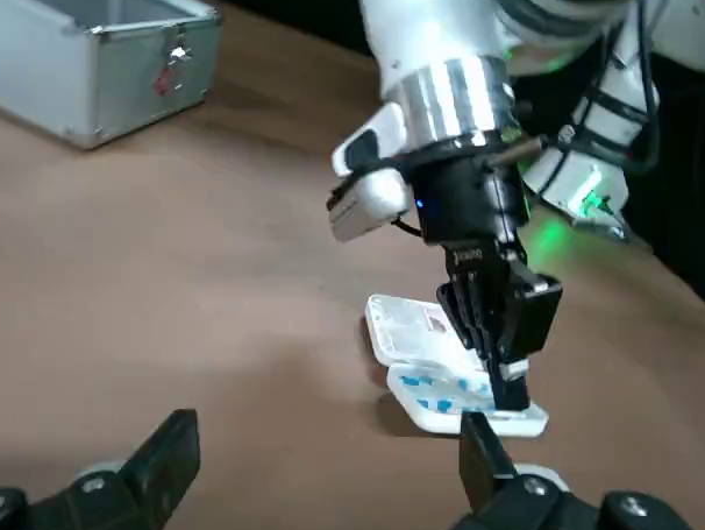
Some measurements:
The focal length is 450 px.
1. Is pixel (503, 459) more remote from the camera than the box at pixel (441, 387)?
no
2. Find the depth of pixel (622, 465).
about 38.7 cm
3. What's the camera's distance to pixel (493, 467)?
about 10.5 cm
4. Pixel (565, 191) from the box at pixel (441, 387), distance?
about 60.6 cm
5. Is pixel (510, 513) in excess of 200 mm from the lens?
no
